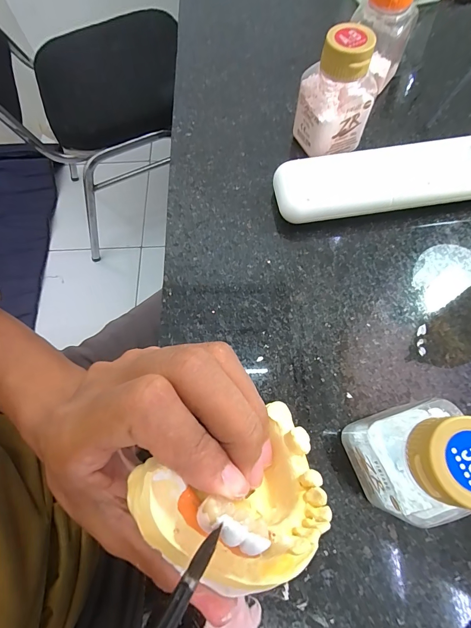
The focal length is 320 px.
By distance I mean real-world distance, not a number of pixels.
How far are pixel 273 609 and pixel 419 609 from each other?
0.220ft

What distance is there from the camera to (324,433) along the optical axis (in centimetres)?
17.6

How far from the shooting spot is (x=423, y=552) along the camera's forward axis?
0.155 meters

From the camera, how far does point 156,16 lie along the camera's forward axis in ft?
2.868

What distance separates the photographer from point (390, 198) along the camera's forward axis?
20.9cm

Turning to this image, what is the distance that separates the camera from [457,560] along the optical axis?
0.503 feet

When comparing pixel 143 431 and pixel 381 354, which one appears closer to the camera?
pixel 143 431

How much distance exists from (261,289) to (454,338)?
0.395ft

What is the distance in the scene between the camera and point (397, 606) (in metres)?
0.148

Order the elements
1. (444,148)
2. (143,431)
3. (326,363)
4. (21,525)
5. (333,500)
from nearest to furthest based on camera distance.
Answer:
(143,431)
(333,500)
(326,363)
(444,148)
(21,525)

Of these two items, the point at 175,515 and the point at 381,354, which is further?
the point at 381,354

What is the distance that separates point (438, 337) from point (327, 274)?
2.99 inches

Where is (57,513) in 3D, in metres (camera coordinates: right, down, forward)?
(-0.167, 0.188, 0.302)

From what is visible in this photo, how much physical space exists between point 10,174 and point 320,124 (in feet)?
4.734

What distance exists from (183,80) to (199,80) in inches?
0.55

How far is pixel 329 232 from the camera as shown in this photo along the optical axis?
224 mm

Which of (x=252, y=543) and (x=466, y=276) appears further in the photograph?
(x=466, y=276)

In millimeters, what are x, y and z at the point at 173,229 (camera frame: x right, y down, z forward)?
(-44, -60, 229)

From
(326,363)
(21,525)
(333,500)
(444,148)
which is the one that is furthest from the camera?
(21,525)

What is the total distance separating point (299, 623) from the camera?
0.147 metres

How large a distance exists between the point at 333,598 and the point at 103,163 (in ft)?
2.997

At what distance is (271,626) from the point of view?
14.7cm

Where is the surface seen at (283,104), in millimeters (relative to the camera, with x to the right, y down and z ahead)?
(40, -178, 272)
